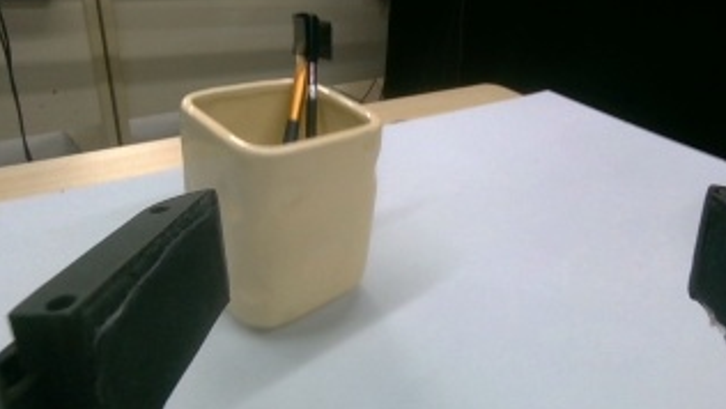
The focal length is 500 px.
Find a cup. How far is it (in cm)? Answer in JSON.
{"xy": [279, 198], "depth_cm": 22.2}
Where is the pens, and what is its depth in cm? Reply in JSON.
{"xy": [297, 95], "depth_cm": 28.6}
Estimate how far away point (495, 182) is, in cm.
45.2
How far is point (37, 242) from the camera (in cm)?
30.3
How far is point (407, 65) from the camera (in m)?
1.530
